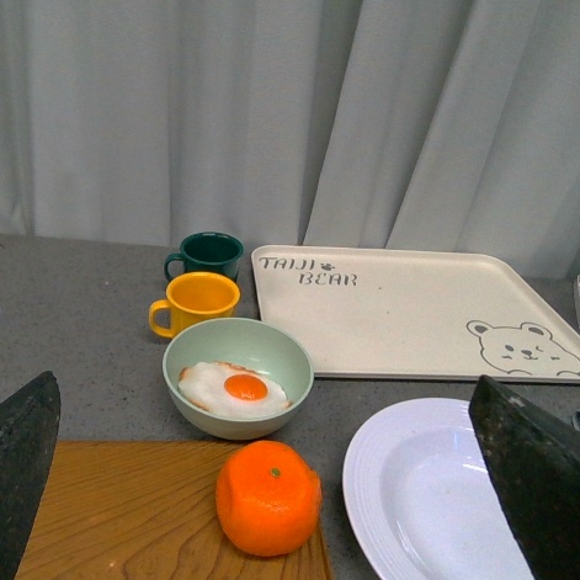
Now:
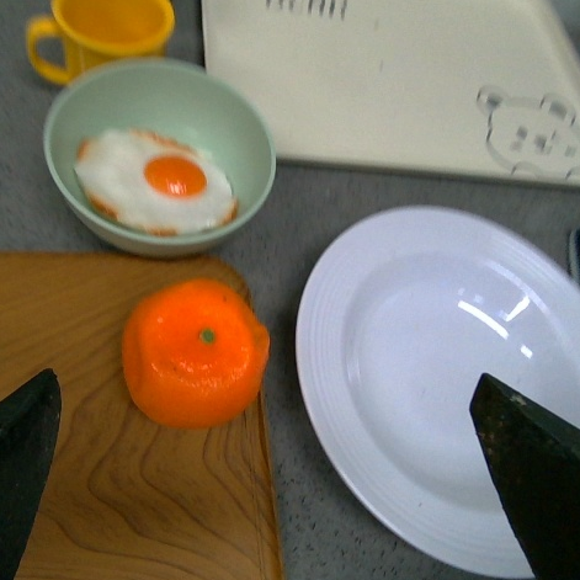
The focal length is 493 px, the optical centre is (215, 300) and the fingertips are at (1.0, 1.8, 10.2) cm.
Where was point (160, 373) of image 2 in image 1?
[244, 498]
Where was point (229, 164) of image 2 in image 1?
[282, 378]
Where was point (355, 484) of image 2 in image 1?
out of view
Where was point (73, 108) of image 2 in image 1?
[177, 348]
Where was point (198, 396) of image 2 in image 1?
[272, 514]
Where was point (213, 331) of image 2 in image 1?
[279, 469]
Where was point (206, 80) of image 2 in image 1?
[262, 325]
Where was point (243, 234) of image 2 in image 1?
[298, 428]
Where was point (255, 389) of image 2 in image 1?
[313, 514]
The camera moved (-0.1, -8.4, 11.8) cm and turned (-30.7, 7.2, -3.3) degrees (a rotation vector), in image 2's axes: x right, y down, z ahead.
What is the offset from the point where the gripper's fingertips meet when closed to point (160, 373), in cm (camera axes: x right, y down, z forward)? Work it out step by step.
Match in image 1: (244, 498)
Lens distortion: small
Corrected for the turn = (244, 498) rotated by (30.7, -7.2, 3.3) degrees = (177, 223)
Disparity in y = 223 - 373 = -150 px
Pixels from centre = 223 - 300 = -77 px
Depth = (focal length · move down - pixels from centre · move ahead) / disparity = (493 · (-8.4) - (-77) · 11.8) / (-150) = (-4141.2 - (-908.6)) / (-150) = -3232.6 / (-150) = 21.6 cm
Right of the camera = (x - centre x) · depth / focal length = (160 - 215) · 21.6 / 493 = -2.4 cm
Down from the camera = (y - centre y) · depth / focal length = (373 - 300) · 21.6 / 493 = 3.2 cm
Offset = (right, down, depth) - fingertips = (-2.4, 3.2, 21.6) - (1.0, 1.8, 10.2) = (-3.4, 1.4, 11.4) cm
If I closed now, would that point be between the fingertips? no
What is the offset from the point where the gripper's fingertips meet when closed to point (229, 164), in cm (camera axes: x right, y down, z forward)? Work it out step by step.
Match in image 1: (282, 378)
Lens distortion: small
Corrected for the turn = (282, 378) rotated by (30.7, -7.2, 3.3) degrees = (224, 106)
Disparity in y = 106 - 164 = -58 px
Pixels from centre = 106 - 300 = -194 px
Depth = (focal length · move down - pixels from centre · move ahead) / disparity = (493 · (-8.4) - (-194) · 11.8) / (-58) = (-4141.2 - (-2289.2)) / (-58) = -1852 / (-58) = 31.9 cm
Right of the camera = (x - centre x) · depth / focal length = (229 - 215) · 31.9 / 493 = 0.9 cm
Down from the camera = (y - centre y) · depth / focal length = (164 - 300) · 31.9 / 493 = -8.8 cm
Offset = (right, down, depth) - fingertips = (0.9, -8.8, 31.9) - (1.0, 1.8, 10.2) = (-0.1, -10.6, 21.7) cm
If I closed now, would that point be between the fingertips? no
